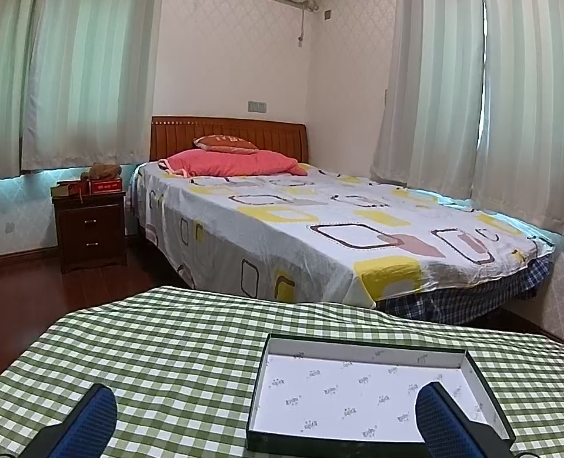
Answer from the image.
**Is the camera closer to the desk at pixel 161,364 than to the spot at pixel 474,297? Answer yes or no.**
yes

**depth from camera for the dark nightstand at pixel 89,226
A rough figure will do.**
2.0 metres

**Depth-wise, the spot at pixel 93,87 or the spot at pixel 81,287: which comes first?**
the spot at pixel 81,287

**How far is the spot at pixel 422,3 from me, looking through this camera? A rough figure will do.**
1.9 metres

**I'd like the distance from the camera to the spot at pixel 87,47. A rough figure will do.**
1.9 metres

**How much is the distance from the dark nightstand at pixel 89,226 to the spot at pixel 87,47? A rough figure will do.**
1.2 metres

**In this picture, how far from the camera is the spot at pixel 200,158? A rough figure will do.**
2.2 metres

